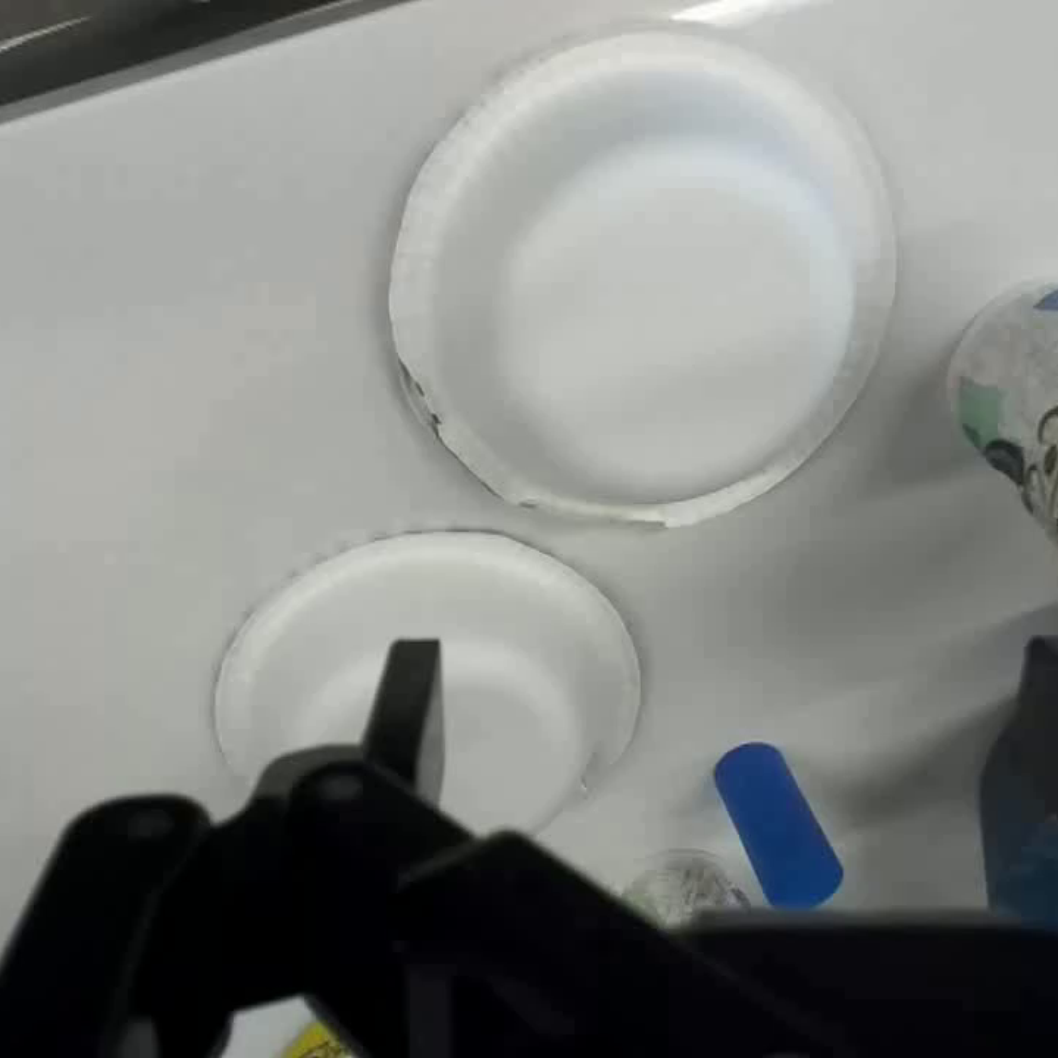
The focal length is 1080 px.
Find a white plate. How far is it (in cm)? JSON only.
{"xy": [641, 269], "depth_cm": 28.9}
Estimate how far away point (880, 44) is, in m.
0.307
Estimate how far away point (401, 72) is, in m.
0.290
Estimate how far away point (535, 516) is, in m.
0.370
